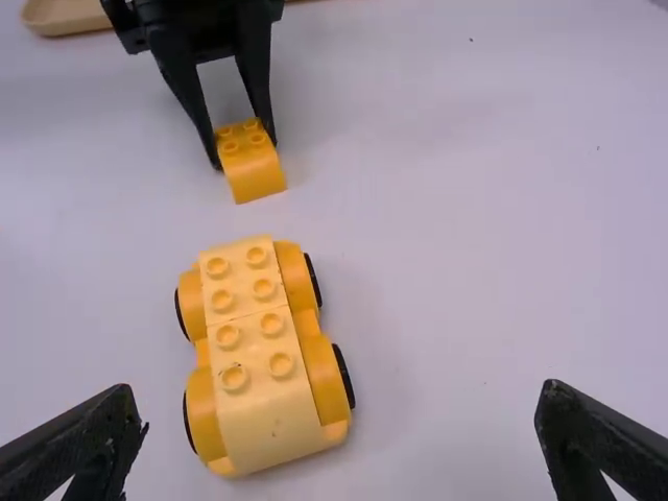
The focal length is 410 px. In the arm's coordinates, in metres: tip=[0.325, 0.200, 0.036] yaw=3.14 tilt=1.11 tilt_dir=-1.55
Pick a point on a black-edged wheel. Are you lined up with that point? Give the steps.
Black-edged wheel: pixel (335, 347)
Spot straight below the gripper: (347, 469)
Offset right in the picture ≈ -0.004 m
Offset up in the picture ≈ 0.040 m
Picture right, in the arm's axes = (cos(yaw), sin(yaw)) = (cos(3.14), sin(3.14)) = (-1.000, 0.002)
Picture up, in the arm's axes = (-sin(yaw), cos(yaw)) = (-0.002, -1.000)
Move = offset right × picture right + offset up × picture up = -0.004 × (-1.000, 0.002) + 0.040 × (-0.002, -1.000) = (0.004, -0.040) m
Target = tip + move = (0.325, 0.200) + (0.004, -0.040) = (0.329, 0.160) m
Length of the move = √(0.004² + (-0.040)²) = 0.040 m
Lined up (within 0.02 m)? 0.040 ≥ 0.02, so no
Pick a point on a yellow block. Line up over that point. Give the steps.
Yellow block: pixel (246, 151)
Spot straight below the gripper: (347, 469)
Offset right in the picture ≈ -0.055 m
Offset up in the picture ≈ 0.163 m
Picture right, in the arm's axes = (cos(yaw), sin(yaw)) = (cos(3.14), sin(3.14)) = (-1.000, 0.002)
Picture up, in the arm's axes = (-sin(yaw), cos(yaw)) = (-0.002, -1.000)
Move = offset right × picture right + offset up × picture up = -0.055 × (-1.000, 0.002) + 0.163 × (-0.002, -1.000) = (0.055, -0.163) m
Target = tip + move = (0.325, 0.200) + (0.055, -0.163) = (0.380, 0.037) m
Length of the move = √(0.055² + (-0.163)²) = 0.172 m
Lined up already (within 0.02 m)? 0.172 ≥ 0.02, so no
